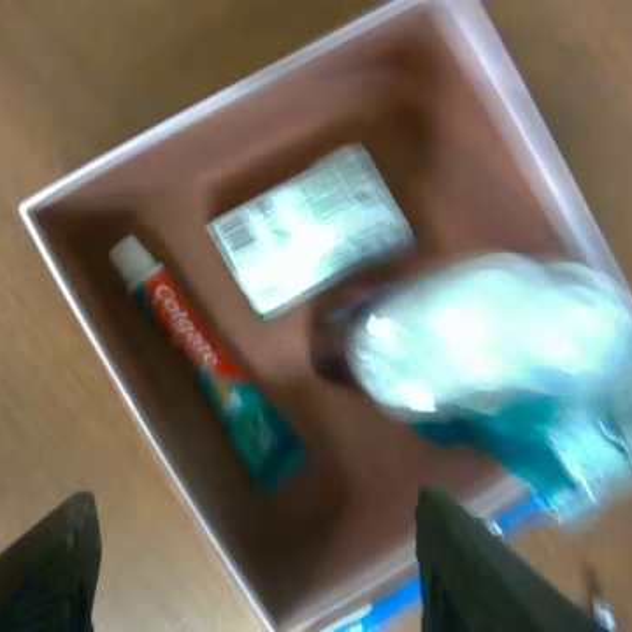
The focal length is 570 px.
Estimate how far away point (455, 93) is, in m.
0.26
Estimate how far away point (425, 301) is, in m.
0.20
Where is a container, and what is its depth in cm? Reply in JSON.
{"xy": [402, 86], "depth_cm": 29.5}
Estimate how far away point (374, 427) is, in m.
0.31
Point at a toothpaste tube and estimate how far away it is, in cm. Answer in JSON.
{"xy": [262, 438], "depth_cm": 29.0}
